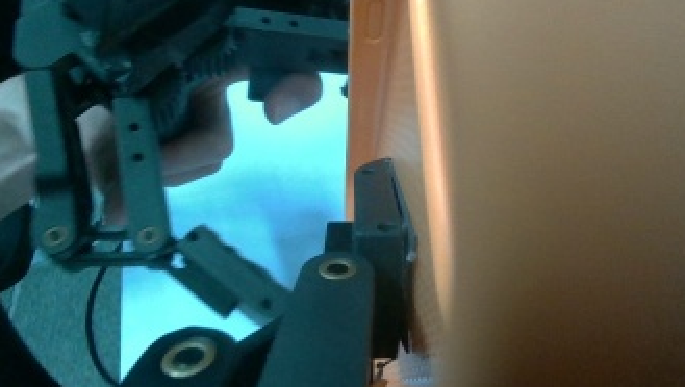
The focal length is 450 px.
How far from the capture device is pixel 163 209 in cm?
12.9

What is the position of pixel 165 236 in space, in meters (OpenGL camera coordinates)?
(-0.051, -0.012, -0.132)

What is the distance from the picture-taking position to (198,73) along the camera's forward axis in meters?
0.159

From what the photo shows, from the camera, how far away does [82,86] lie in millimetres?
136

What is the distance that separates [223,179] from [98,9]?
20.2cm

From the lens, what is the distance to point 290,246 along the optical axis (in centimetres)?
27.5

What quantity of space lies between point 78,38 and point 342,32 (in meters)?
0.088

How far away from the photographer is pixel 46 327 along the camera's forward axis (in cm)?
104.8

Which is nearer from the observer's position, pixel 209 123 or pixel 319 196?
pixel 209 123

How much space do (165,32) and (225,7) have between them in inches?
1.03

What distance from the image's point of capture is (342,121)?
340mm

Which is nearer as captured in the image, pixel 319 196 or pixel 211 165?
pixel 211 165

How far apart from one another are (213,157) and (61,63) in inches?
2.65

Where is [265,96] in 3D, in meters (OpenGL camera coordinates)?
(-0.029, 0.036, -0.168)

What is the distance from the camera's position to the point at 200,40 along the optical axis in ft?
0.503

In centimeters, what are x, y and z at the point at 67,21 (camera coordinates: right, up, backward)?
(-8.2, 5.1, -13.4)

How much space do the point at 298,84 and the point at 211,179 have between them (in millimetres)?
189

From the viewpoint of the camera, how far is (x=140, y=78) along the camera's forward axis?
136 mm

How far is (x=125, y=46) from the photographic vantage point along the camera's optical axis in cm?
13.5

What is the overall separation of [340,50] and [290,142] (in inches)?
6.84
